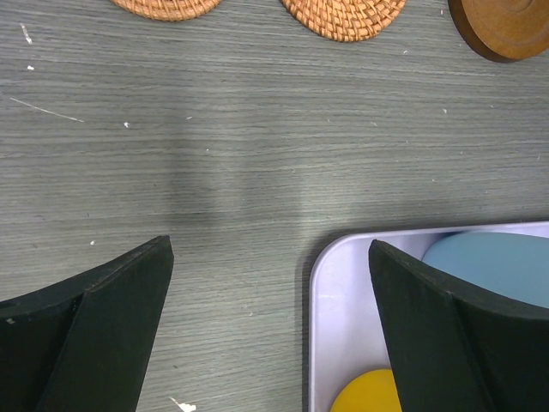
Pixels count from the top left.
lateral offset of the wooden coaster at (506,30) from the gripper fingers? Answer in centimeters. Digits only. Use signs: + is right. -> 17.4
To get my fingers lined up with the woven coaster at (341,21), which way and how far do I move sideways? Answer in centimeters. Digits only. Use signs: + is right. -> 4.6
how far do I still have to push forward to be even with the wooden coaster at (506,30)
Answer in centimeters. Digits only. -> 17.8
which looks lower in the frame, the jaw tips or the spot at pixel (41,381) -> the spot at pixel (41,381)
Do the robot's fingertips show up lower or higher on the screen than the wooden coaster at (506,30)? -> lower
